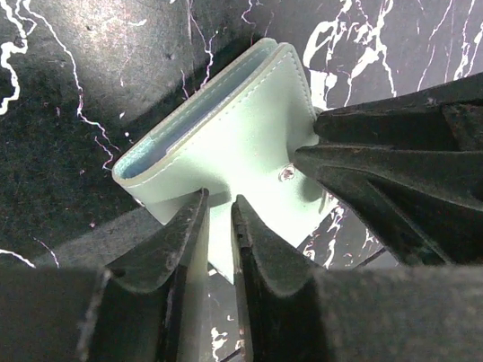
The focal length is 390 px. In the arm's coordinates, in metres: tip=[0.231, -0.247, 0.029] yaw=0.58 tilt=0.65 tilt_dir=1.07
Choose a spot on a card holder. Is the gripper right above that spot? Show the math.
Card holder: at (236, 138)
Going straight down, the gripper lands at: (216, 196)
Error right in the image: about 0.006 m
Error up in the image: about 0.024 m
Image right, in the arm's axes = (cos(yaw), sin(yaw)) = (cos(0.58), sin(0.58)) = (0.836, 0.548)
Image up, in the arm's axes = (-sin(yaw), cos(yaw)) = (-0.548, 0.836)
Move = error right * image right + error up * image up = 0.006 * (0.836, 0.548) + 0.024 * (-0.548, 0.836) = (-0.008, 0.023) m
Target = tip + move = (0.231, -0.247) + (-0.008, 0.023) = (0.223, -0.224) m
Length of the move = sqrt((-0.008)^2 + 0.023^2) = 0.024 m
Lined up (within 0.02 m)? 0.024 >= 0.02, so no
